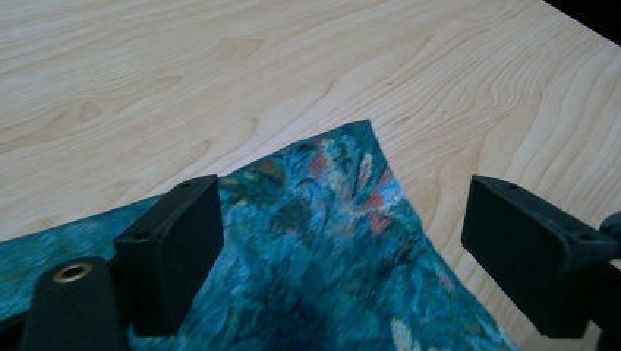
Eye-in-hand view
[request] depth from camera for pixel (346, 228)
[reply] About 13.7 cm from the camera.
[request] How far is pixel (470, 334) from me, looking through this camera?
[reply] About 13.2 cm.
[request] Estimate how far pixel (470, 334) lies from pixel (371, 160) in the physical scene.
[reply] 8.5 cm
